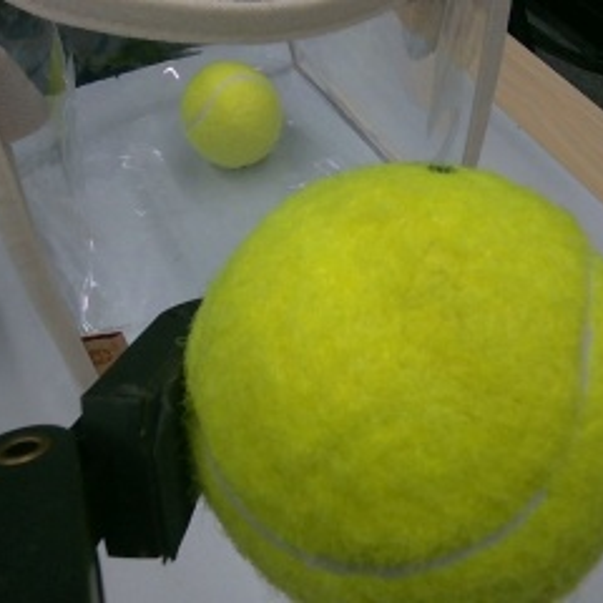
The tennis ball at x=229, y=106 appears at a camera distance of 33.4 centimeters.
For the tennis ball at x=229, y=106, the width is 6.3 centimeters.
